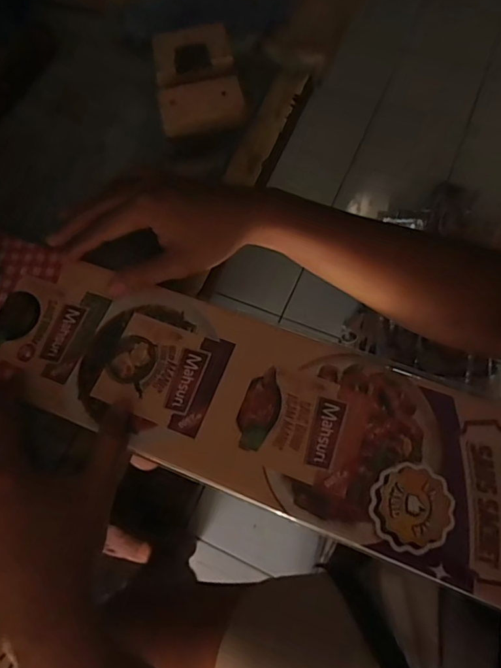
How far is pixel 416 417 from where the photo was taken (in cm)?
35.8

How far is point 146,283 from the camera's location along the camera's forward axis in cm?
40.0

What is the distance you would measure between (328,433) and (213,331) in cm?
11.6

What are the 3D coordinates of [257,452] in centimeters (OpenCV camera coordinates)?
(0.4, 8.3, 35.3)

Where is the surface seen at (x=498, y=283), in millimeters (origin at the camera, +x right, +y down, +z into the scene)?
(208, -44, 419)

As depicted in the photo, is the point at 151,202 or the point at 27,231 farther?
the point at 27,231

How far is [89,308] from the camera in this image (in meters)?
0.401

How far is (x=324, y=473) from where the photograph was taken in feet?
1.132

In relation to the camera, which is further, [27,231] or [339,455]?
[27,231]

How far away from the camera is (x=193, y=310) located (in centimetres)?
39.5

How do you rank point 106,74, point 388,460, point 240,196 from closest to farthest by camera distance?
point 388,460
point 240,196
point 106,74

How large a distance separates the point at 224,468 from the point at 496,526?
7.08 inches

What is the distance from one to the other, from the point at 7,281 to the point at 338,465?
31.2 cm

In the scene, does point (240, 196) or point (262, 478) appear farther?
point (240, 196)

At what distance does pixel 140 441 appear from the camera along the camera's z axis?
0.355 meters

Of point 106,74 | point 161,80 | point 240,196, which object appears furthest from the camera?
point 106,74

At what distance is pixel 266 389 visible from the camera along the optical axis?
1.213 ft

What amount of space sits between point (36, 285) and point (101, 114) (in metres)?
0.208

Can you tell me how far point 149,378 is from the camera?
0.375 metres

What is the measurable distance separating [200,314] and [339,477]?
0.526ft

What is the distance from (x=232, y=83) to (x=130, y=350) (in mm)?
272

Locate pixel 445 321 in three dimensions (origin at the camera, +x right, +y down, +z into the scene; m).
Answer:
(0.169, -0.012, 0.432)

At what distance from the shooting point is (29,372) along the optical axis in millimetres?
379
